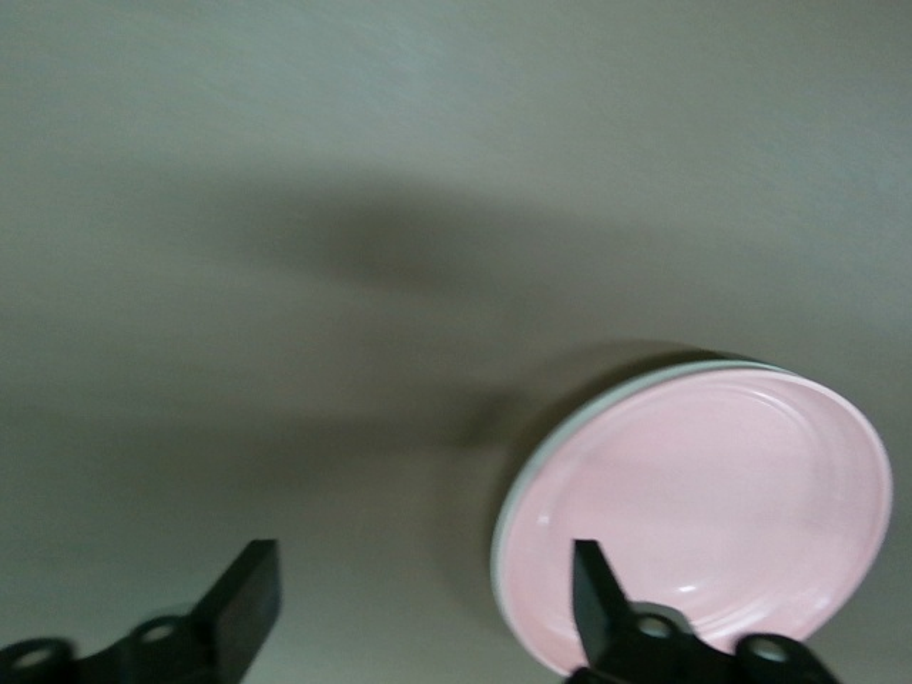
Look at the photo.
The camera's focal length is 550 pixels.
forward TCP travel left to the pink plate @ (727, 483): 11.7 cm
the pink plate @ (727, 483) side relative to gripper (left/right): Right
